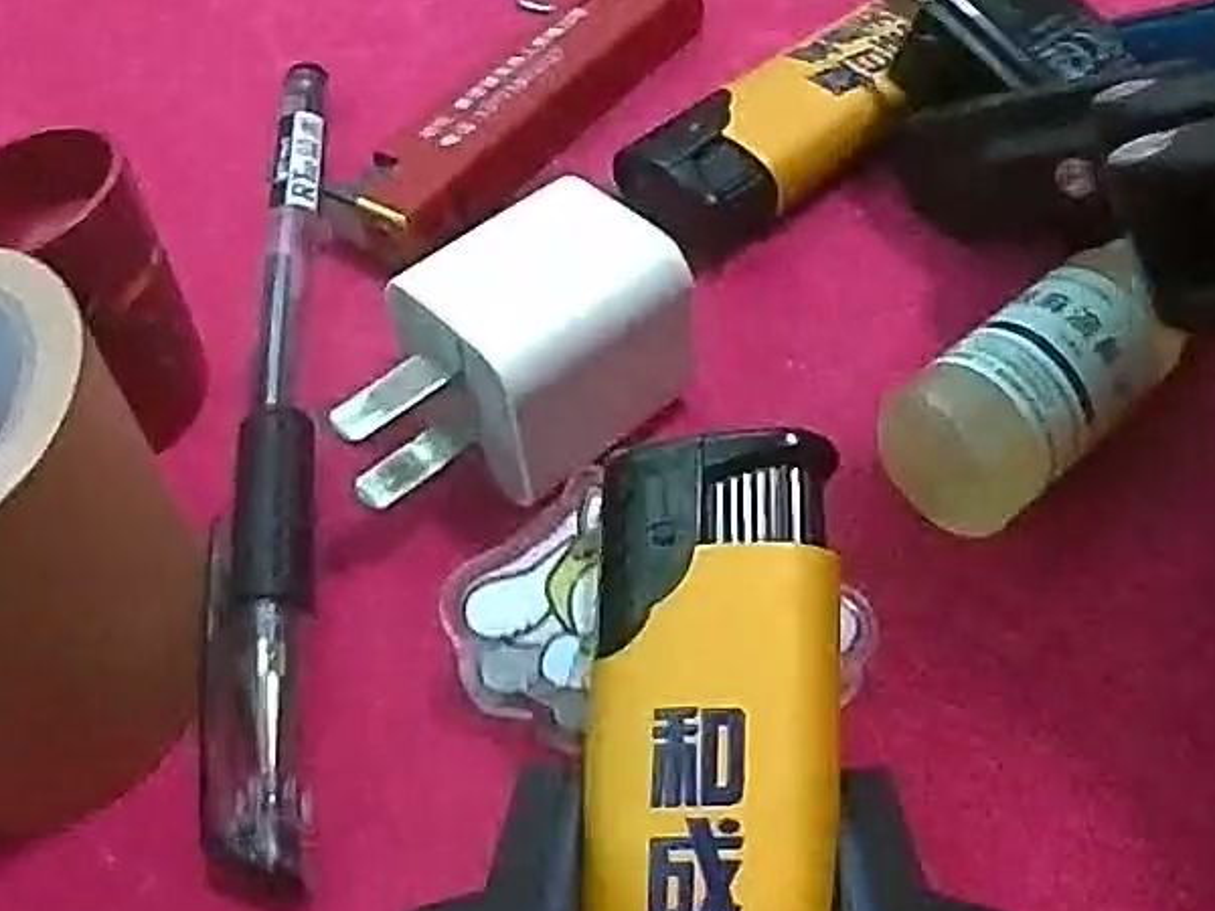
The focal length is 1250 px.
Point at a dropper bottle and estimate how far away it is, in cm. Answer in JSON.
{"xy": [1017, 393], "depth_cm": 13.8}
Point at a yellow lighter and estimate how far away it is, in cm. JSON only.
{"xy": [713, 606], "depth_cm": 11.5}
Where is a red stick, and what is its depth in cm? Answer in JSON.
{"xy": [541, 110], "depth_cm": 18.7}
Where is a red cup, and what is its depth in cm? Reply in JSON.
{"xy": [96, 241], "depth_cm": 13.7}
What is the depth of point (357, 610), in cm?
14.7
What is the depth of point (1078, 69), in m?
0.163
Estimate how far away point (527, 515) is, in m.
0.153
